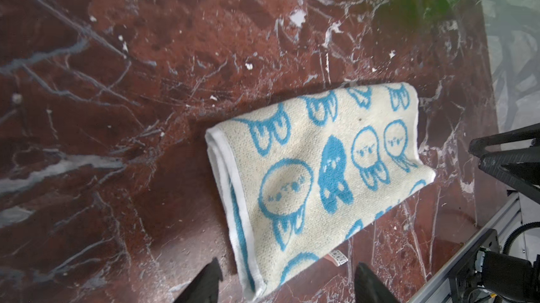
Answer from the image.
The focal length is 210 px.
Where does the towel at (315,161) sit laterally compared with the fingertips in meters?
From here, 0.028 m to the right.
Would a 0.045 m advance of the TCP along its approach vector fall short of the towel?
Yes
